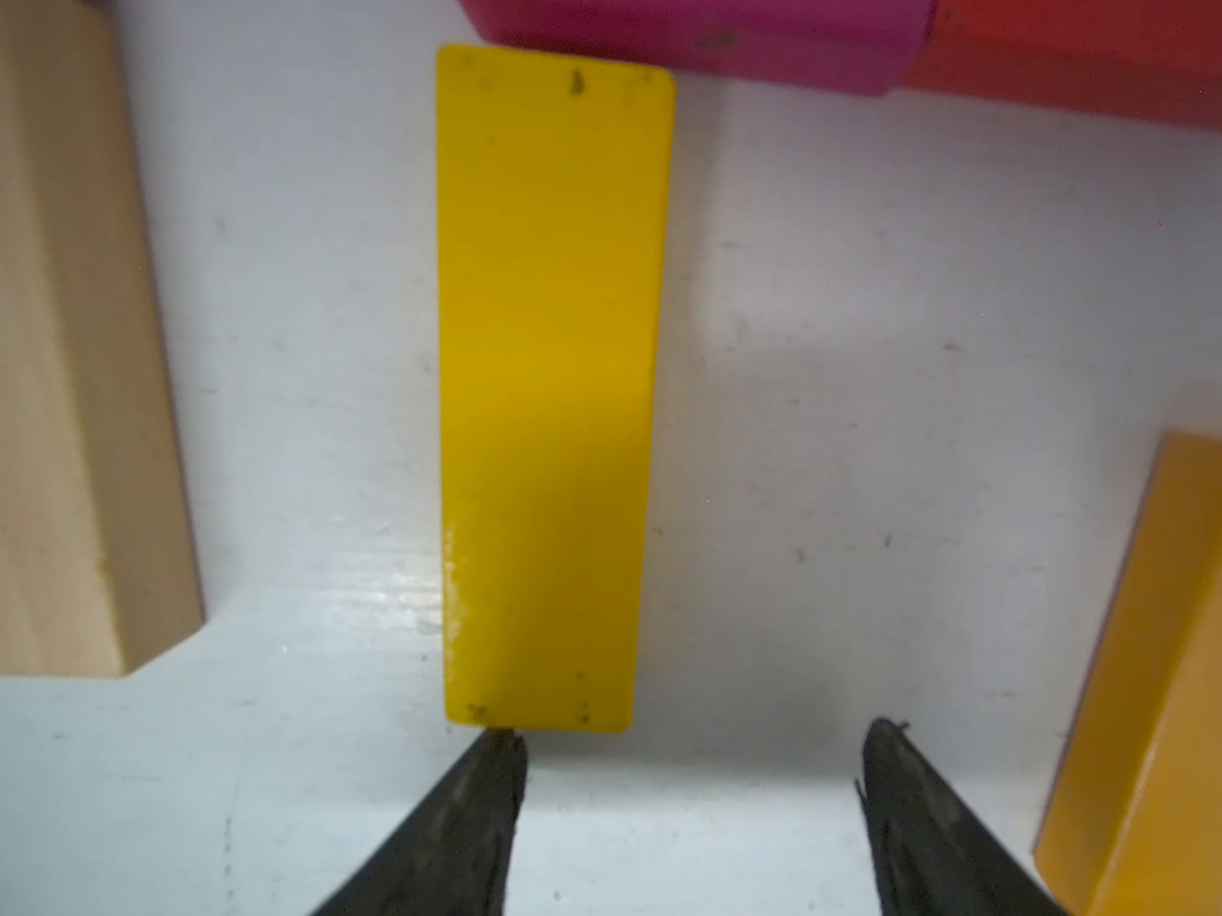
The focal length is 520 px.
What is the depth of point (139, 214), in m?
0.076
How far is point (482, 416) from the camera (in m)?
0.074
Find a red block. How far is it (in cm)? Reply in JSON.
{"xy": [1221, 63], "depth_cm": 6.7}
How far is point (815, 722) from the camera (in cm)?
10.2
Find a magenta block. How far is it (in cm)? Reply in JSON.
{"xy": [843, 44], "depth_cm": 6.7}
